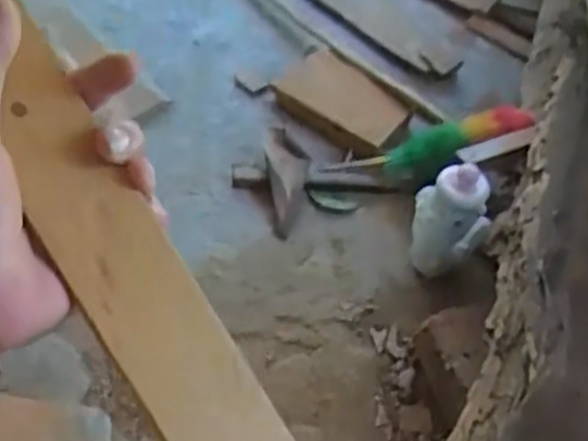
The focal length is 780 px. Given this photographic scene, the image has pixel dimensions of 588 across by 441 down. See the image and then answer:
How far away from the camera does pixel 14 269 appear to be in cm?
27.9

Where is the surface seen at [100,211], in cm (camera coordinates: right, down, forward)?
(-7.8, -0.4, 31.3)

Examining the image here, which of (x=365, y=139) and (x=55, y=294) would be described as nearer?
(x=55, y=294)

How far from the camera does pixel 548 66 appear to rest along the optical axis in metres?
1.708

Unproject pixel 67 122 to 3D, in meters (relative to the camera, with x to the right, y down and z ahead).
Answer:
(-0.092, -0.040, 0.315)

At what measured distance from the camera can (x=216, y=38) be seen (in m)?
1.839

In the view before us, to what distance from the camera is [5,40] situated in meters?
0.295

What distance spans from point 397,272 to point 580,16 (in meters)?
0.719

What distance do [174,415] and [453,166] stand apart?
1012 millimetres

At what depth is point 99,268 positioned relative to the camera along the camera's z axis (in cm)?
30.7

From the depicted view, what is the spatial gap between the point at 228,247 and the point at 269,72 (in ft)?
2.791

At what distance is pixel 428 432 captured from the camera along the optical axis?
1159mm

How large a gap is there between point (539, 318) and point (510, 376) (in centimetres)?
8.5

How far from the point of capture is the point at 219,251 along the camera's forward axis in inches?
53.57

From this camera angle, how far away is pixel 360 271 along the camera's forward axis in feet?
4.475

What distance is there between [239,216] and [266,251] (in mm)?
95

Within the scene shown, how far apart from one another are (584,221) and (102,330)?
98.8 cm

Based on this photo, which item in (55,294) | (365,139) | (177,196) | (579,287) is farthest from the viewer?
(365,139)

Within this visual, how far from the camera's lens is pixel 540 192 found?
123.2 cm

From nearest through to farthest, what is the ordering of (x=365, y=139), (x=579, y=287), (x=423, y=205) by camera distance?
1. (x=579, y=287)
2. (x=423, y=205)
3. (x=365, y=139)

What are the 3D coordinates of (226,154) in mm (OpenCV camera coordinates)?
(-130, -127, 1499)

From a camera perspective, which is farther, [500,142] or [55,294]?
[500,142]

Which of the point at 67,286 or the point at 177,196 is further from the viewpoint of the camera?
the point at 177,196
